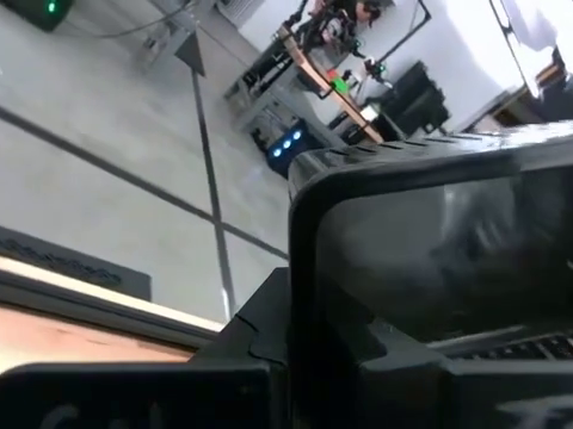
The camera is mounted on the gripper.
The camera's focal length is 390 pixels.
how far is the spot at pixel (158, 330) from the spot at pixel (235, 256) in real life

Approximately 1.79 metres.

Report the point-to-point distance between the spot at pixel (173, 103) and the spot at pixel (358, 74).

Looks like 1.77 metres.

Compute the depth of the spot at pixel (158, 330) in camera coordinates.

Maybe 0.36 metres.

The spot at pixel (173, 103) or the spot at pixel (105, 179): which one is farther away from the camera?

The spot at pixel (173, 103) is more distant.

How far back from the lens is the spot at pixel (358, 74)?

That's 3.64 metres.

